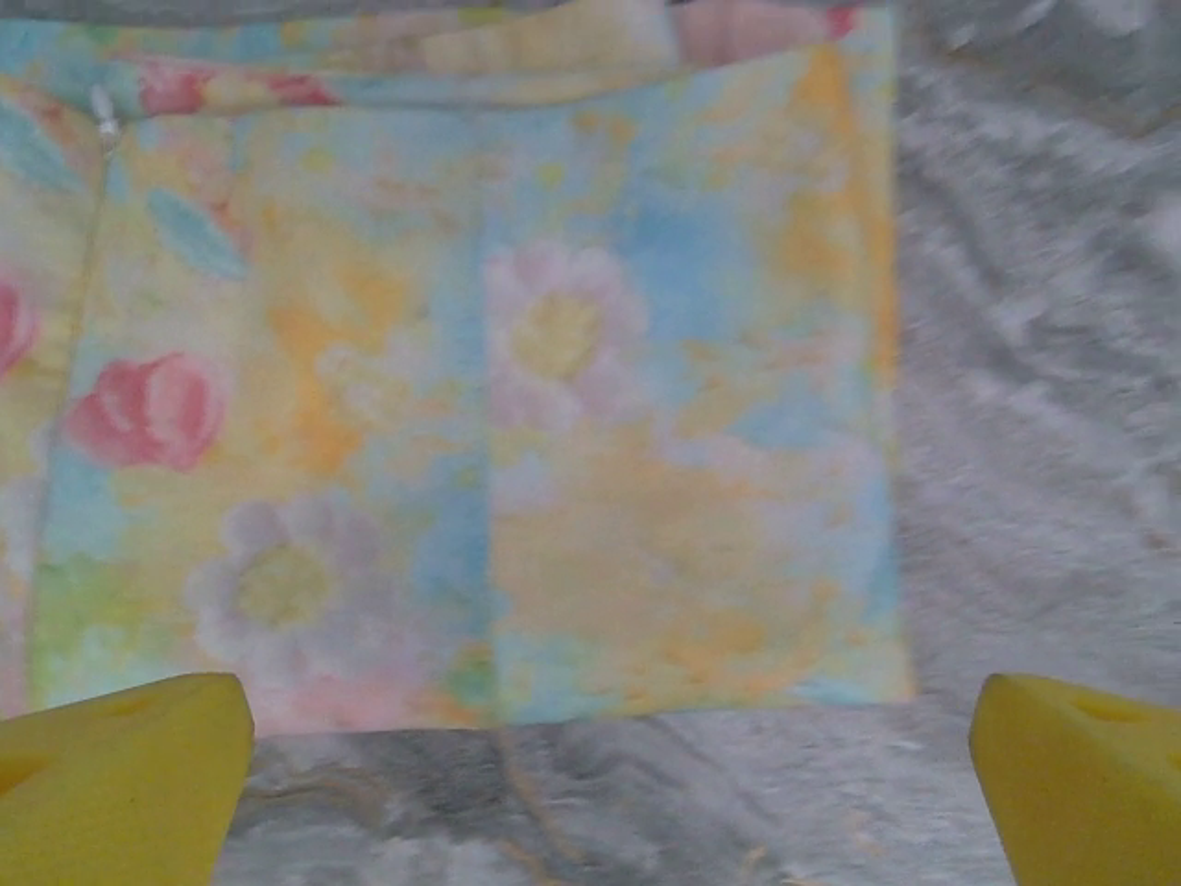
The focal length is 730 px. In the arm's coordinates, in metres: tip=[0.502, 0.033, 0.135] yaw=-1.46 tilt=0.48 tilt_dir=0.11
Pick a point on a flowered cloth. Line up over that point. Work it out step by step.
Flowered cloth: pixel (449, 351)
Going straight down, the gripper lands at: (608, 597)
Offset right in the picture ≈ -0.040 m
Offset up in the picture ≈ 0.062 m
Picture right, in the arm's axes = (cos(yaw), sin(yaw)) = (cos(-1.46), sin(-1.46)) = (0.111, -0.994)
Picture up, in the arm's axes = (-sin(yaw), cos(yaw)) = (0.994, 0.111)
Move = offset right × picture right + offset up × picture up = -0.040 × (0.111, -0.994) + 0.062 × (0.994, 0.111) = (0.057, 0.047) m
Target = tip + move = (0.502, 0.033) + (0.057, 0.047) = (0.559, 0.080) m
Length of the move = √(0.057² + 0.047²) = 0.074 m
Lined up to begin with (within 0.02 m)? 0.074 ≥ 0.02, so no
